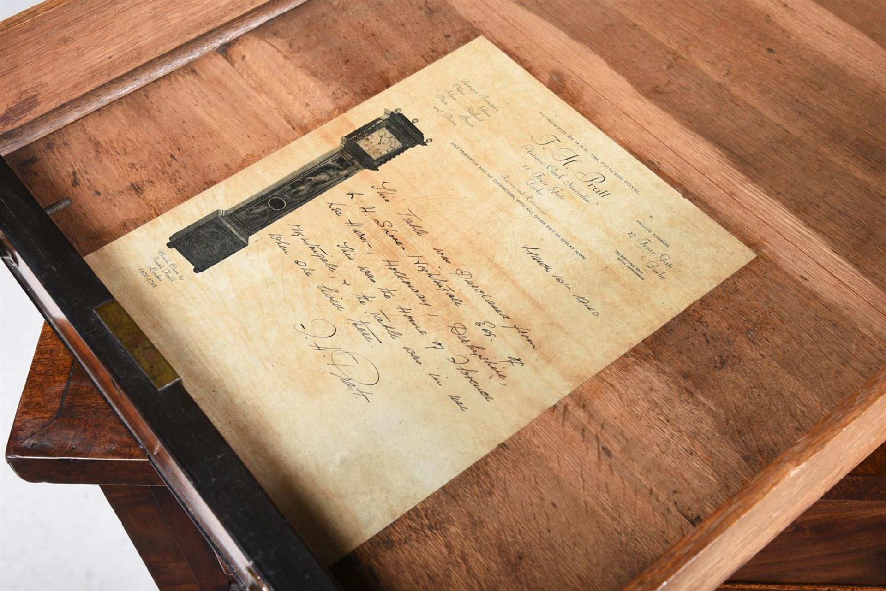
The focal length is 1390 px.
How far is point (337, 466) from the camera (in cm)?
59.9
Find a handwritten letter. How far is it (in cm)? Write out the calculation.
Position in the image: (417, 293)
Edges: (194, 393), (667, 186)
Apparent size = √((667 − 194)² + (393 − 186)²) = 516 px
True size ≈ 24.0 cm
Distance from the camera = focal length × true size ÷ apparent size = 1390 × 24.0 ÷ 516 = 64.7 cm
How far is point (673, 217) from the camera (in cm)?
67.2
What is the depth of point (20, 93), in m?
0.702
